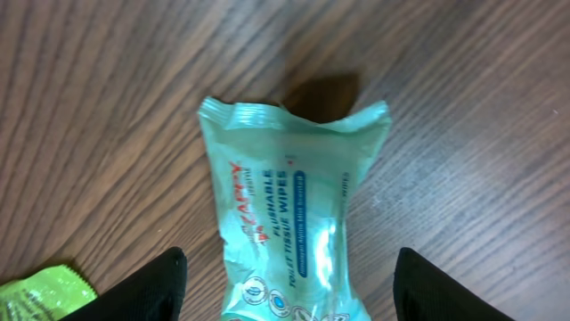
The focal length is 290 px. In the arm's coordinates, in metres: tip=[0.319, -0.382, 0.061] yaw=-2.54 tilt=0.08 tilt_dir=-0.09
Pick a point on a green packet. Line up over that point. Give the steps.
Green packet: at (289, 163)
Spot straight below the gripper: (287, 217)
Gap right in the image ≈ 0.000 m
Gap up in the image ≈ 0.023 m
Image right, in the arm's axes = (cos(yaw), sin(yaw)) = (cos(-2.54), sin(-2.54)) = (-0.824, -0.566)
Image up, in the arm's axes = (-sin(yaw), cos(yaw)) = (0.566, -0.824)
Move = gap right × image right + gap up × image up = 0.000 × (-0.824, -0.566) + 0.023 × (0.566, -0.824) = (0.013, -0.019) m
Target = tip + move = (0.319, -0.382) + (0.013, -0.019) = (0.332, -0.401) m
Distance to move = √(0.013² + (-0.019)²) = 0.023 m
Lined up to begin with (within 0.02 m)? 0.023 ≥ 0.02, so no
